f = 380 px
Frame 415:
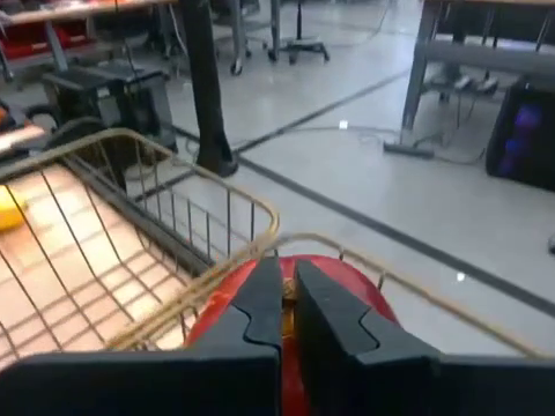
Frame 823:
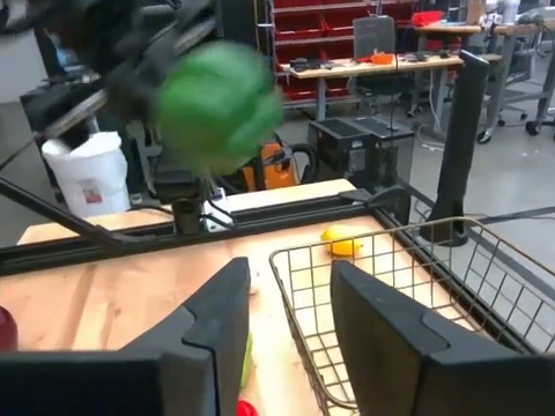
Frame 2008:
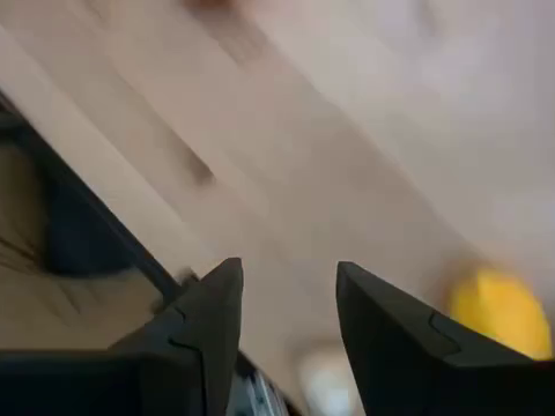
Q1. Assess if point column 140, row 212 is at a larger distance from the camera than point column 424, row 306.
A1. yes

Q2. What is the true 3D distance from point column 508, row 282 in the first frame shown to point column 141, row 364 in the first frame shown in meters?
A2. 1.7 m

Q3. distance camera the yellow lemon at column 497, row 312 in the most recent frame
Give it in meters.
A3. 0.2 m

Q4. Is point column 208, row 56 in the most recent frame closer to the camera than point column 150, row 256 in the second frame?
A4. yes

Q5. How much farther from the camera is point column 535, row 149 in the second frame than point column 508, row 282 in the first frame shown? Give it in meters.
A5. 2.0 m

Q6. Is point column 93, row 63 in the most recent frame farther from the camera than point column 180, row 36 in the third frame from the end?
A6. no

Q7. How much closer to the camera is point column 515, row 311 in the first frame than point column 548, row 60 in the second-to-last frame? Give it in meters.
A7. 2.4 m

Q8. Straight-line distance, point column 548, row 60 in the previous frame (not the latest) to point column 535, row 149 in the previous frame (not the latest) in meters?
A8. 1.0 m

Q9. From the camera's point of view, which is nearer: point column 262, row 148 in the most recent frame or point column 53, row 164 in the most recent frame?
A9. point column 262, row 148 in the most recent frame

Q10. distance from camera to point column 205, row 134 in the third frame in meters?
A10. 0.3 m

